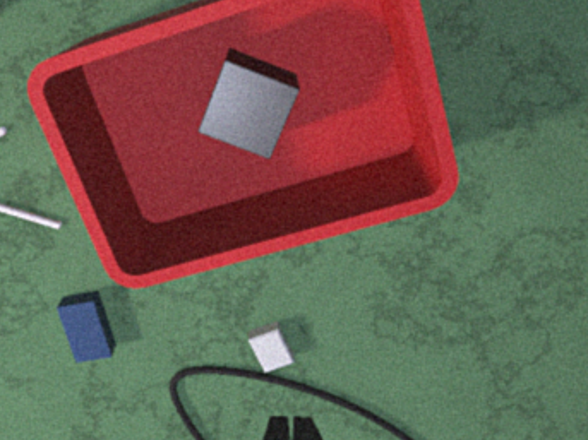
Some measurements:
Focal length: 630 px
Estimate the distance between the fingertips and the cube near (249, 103). Answer in cm.
24.8

How far into the scene is the block near (86, 326), counting from the camera, in cm?
43.6

how far sideways is the bin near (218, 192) from the tool tip
Answer in cm. Positive means left.
2.6

State the lateral offset of the block near (86, 326) with respect to the gripper tips. Answer in cm. Use signs: + is left.
11.9

Are the gripper fingertips closer than 16 cm to the block near (271, 346)?
No

Q: how far are the fingertips from the spot at pixel (563, 218), in cm?
36.2

